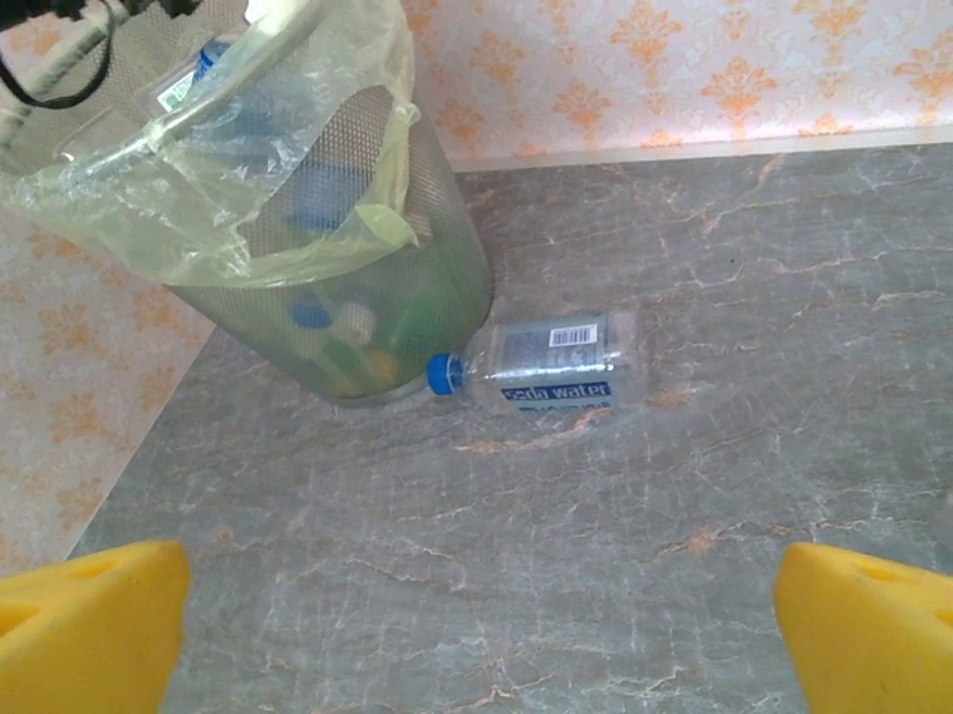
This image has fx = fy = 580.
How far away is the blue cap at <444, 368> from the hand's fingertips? 0.350 meters.
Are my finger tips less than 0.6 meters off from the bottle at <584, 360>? Yep.
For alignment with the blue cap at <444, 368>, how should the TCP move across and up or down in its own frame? 0.029 meters left / 0.131 meters down.
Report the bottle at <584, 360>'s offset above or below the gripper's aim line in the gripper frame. 0.100 meters down.
